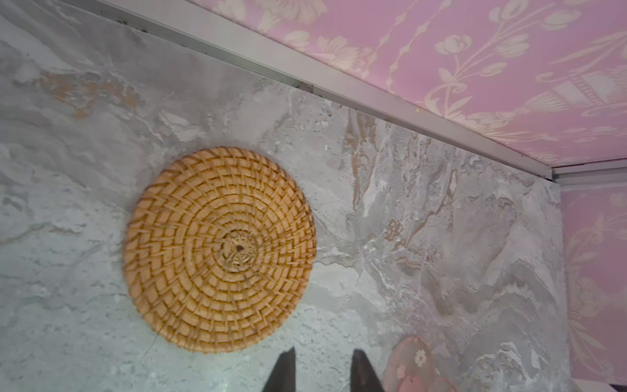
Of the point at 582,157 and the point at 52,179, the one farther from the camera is the point at 582,157.
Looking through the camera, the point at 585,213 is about 20.1 in away.
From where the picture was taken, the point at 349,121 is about 9.1 in away.
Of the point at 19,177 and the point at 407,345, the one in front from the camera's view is the point at 19,177.
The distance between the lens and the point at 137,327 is 5.7 in.
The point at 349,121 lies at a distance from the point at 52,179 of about 7.1 in.
